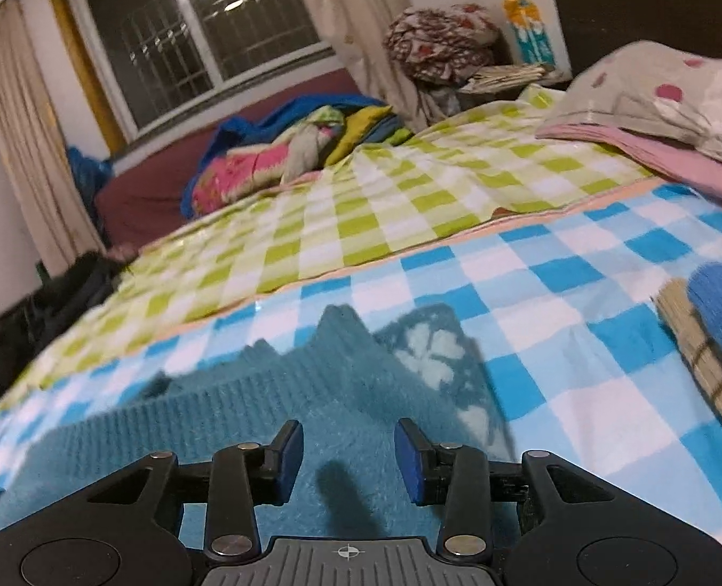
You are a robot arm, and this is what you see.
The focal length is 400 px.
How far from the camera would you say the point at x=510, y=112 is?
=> 38.7 in
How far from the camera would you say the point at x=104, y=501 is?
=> 2.3 in
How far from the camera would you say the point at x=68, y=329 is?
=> 28.6 in
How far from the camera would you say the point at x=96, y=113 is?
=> 70.1 in
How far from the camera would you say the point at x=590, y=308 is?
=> 10.1 in
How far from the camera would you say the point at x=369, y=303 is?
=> 14.3 in
